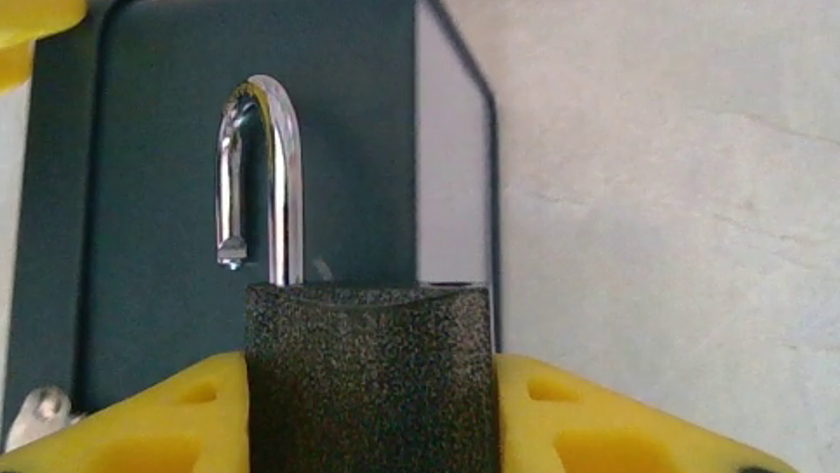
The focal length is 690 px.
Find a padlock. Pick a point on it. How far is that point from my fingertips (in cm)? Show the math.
Where the fingertips would meet: pixel (375, 397), depth: about 9.3 cm
Padlock: pixel (374, 423), depth: about 8.1 cm
Ahead = object depth - fingertip depth = 8.1 - 9.3 = -1.2 cm
Right of the fingertips: about 0.0 cm
Down from the fingertips: about -0.1 cm
Distance = sqrt(ahead^2 + right^2 + down^2) = sqrt((-1.2)^2 + 0.0^2 + (-0.1)^2) = 1.2 cm
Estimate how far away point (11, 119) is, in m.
0.297
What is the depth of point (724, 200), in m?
0.204
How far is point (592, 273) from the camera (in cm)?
21.3
